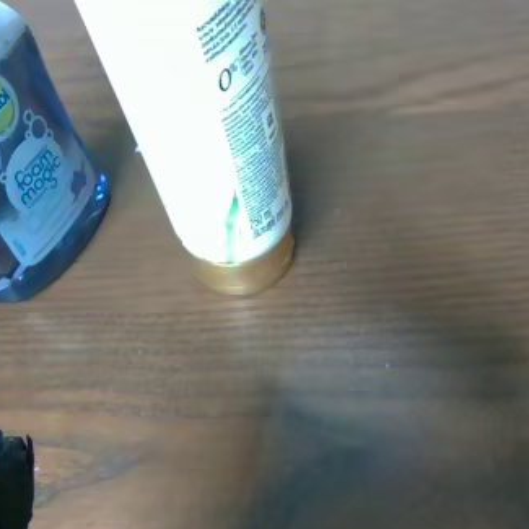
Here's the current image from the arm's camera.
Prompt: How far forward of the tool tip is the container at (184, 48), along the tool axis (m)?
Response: Approximately 0.071 metres

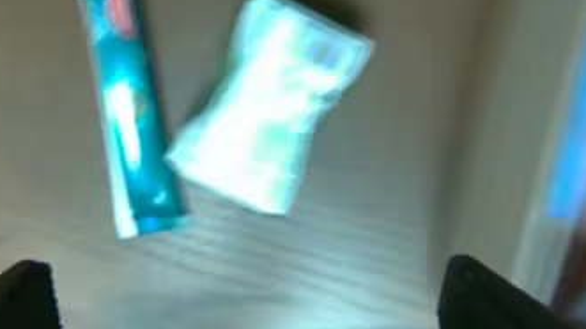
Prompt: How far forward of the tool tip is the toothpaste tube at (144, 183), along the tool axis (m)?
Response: Approximately 0.155 metres

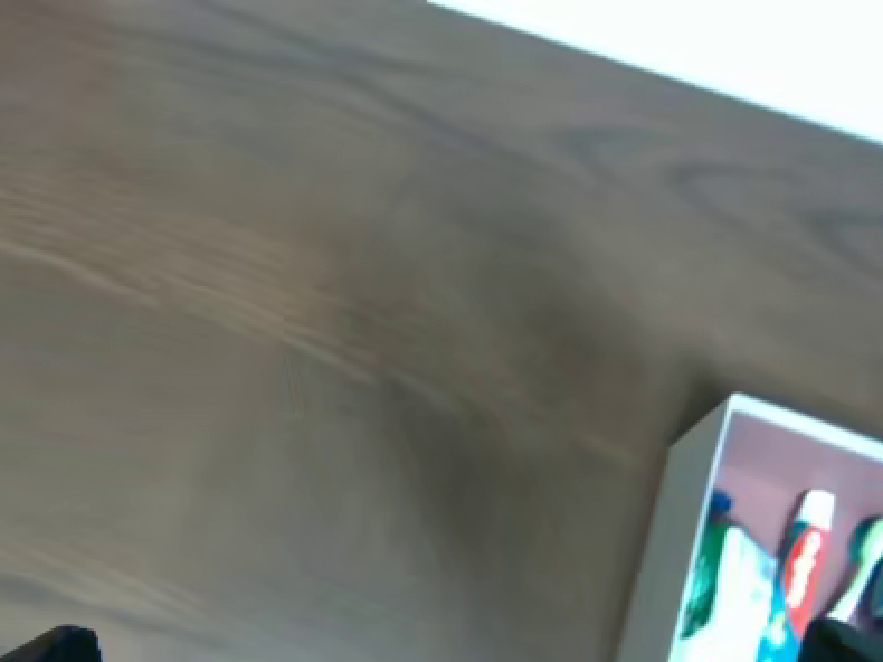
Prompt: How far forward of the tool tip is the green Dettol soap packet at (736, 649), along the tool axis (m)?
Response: Approximately 0.227 metres

